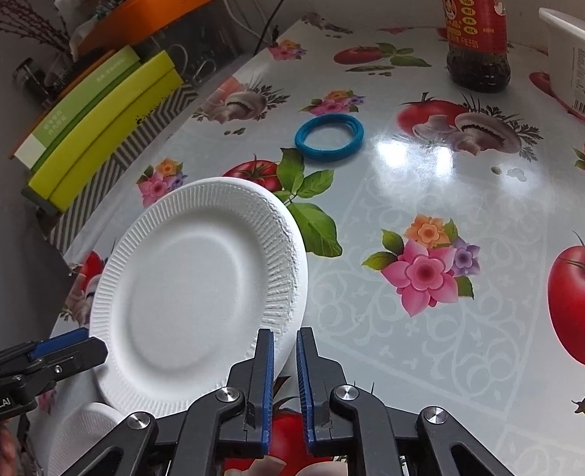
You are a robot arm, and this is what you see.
The distance between the camera and the spot at (232,332) comes out to 14.8 centimetres.
Measured from the camera, the closer of the spot at (216,133) and the spot at (274,302) is the spot at (274,302).
The spot at (436,422) lies at roughly 5.8 centimetres from the camera.
The camera is separated from the spot at (507,116) by 17.1 centimetres.
Between the spot at (413,165) and the spot at (428,103), the one lying at greater depth is the spot at (428,103).
